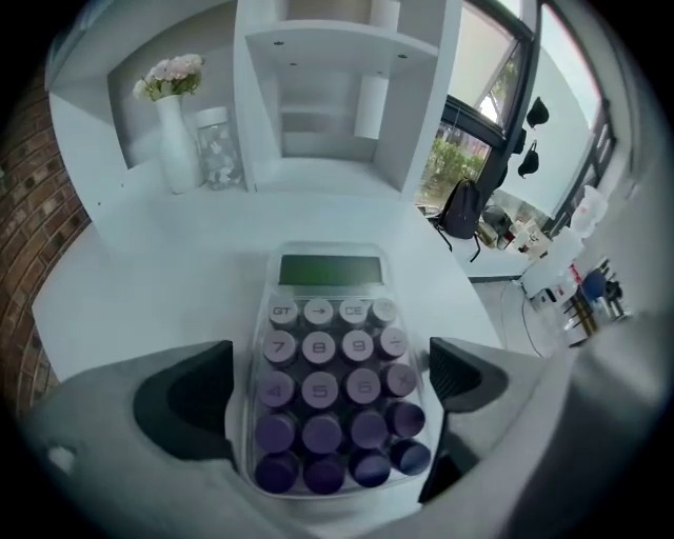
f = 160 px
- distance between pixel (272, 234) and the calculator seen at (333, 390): 0.156 m
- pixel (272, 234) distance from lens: 0.167 m
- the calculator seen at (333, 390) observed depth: 0.064 m
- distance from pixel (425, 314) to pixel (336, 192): 0.220 m
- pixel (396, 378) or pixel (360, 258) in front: pixel (396, 378)
